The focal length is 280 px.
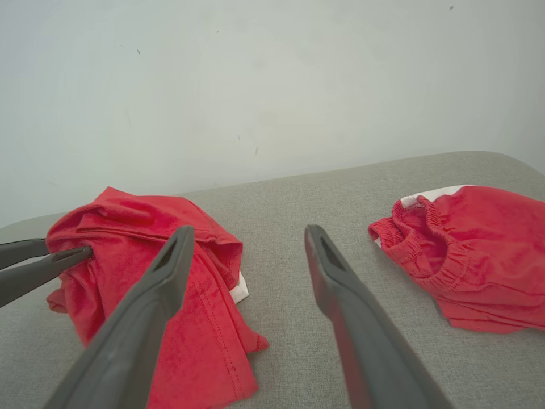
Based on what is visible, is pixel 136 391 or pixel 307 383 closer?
pixel 136 391

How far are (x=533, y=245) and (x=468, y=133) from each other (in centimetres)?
39.3

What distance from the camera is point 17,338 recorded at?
280 millimetres

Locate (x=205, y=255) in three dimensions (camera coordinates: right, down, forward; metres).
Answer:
(-0.060, 0.046, 0.243)

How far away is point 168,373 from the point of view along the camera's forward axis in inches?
8.17

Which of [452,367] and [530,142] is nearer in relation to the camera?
[452,367]

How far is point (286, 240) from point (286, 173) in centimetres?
32.9

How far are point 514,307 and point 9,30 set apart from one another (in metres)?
0.867

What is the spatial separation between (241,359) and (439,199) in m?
0.250

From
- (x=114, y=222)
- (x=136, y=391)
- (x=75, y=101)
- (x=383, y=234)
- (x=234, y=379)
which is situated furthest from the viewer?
(x=75, y=101)

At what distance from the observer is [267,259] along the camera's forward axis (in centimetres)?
31.3

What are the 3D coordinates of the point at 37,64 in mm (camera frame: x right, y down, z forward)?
(-485, -290, 525)

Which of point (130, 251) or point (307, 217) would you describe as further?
point (307, 217)

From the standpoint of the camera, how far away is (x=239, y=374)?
204mm

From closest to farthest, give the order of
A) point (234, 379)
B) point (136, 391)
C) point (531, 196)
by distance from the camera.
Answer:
point (136, 391)
point (234, 379)
point (531, 196)

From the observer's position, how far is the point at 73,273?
8.03 inches

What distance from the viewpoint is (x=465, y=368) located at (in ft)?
0.673

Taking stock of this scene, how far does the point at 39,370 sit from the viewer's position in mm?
249

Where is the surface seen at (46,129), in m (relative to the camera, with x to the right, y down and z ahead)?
(-0.525, -0.174, 0.599)

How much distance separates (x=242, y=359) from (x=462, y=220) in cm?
25.1

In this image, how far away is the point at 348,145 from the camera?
599 mm

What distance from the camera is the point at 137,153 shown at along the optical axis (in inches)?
24.58

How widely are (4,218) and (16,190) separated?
142mm
